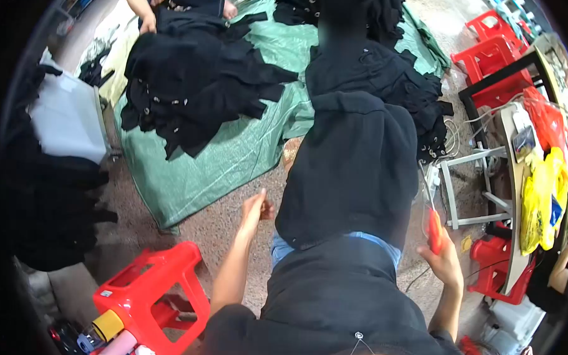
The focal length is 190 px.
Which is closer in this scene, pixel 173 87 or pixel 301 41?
pixel 173 87

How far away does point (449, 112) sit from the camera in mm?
718

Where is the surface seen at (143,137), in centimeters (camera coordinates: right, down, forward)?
(-73.3, -20.7, 79.4)

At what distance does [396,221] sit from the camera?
1.321ft

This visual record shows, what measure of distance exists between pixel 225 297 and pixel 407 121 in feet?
1.86

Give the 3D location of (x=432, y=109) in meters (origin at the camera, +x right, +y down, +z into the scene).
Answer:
(0.659, -0.313, 0.639)

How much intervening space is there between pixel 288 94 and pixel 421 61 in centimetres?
78.9

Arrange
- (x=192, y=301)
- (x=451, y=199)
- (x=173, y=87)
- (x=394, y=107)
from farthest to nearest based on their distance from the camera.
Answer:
1. (x=451, y=199)
2. (x=192, y=301)
3. (x=173, y=87)
4. (x=394, y=107)

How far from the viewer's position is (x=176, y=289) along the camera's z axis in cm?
76.2

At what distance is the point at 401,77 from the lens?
0.68m

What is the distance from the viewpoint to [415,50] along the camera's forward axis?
0.72 m

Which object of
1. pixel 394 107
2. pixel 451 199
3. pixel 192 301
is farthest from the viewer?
pixel 451 199

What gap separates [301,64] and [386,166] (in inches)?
25.23

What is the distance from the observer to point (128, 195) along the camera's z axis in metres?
0.80

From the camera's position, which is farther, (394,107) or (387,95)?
(387,95)

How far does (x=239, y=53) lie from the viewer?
0.63 meters

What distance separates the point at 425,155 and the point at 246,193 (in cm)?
82.6

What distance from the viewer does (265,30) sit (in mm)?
766

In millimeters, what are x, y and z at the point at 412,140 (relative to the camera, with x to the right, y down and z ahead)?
(299, -90, 377)

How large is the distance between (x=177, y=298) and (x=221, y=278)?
2.389ft

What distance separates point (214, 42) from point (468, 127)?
4.352 feet

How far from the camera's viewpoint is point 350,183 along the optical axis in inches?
14.66

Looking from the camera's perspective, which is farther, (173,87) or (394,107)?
(173,87)
